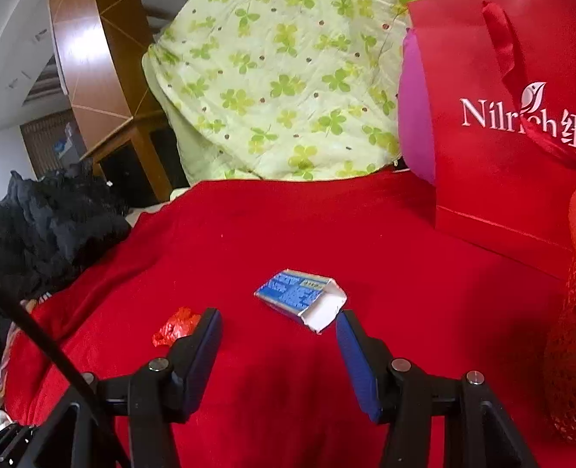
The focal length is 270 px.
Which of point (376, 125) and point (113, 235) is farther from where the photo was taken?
point (376, 125)

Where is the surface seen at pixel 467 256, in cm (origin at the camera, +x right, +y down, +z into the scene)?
(23.6, 2.7, 29.0)

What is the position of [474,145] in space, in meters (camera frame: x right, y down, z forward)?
(0.225, -0.108, 0.248)

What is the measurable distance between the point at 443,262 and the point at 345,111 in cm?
68.7

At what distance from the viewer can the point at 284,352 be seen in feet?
0.867

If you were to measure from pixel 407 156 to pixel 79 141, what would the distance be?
437.4cm

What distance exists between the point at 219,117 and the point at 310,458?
3.302ft

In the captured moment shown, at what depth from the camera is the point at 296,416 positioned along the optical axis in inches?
7.55

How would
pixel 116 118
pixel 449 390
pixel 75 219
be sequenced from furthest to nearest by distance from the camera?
pixel 116 118 > pixel 75 219 > pixel 449 390

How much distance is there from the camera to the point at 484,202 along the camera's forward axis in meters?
0.265

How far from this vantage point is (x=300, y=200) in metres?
0.634

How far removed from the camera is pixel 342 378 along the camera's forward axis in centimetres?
21.5

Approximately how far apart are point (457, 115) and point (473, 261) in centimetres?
18.3

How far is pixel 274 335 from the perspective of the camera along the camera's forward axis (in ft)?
0.958

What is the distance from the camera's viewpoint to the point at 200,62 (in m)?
0.873

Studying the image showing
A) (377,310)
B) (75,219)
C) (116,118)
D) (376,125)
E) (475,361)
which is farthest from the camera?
(116,118)

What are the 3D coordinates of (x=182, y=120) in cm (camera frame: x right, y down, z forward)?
(-44.2, -48.2, 98.4)

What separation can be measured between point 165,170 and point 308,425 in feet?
3.542

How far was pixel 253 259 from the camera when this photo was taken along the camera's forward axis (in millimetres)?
466

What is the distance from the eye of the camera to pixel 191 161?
1.077m

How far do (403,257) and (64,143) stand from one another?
4.805m

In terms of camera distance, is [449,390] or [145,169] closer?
[449,390]

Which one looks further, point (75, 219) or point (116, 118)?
point (116, 118)
